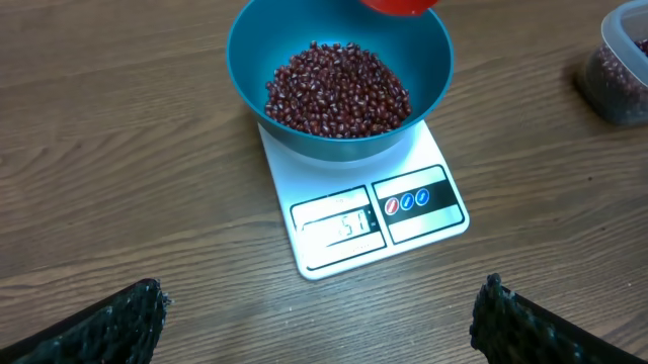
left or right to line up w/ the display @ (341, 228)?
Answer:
right
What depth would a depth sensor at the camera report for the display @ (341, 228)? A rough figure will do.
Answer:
27cm
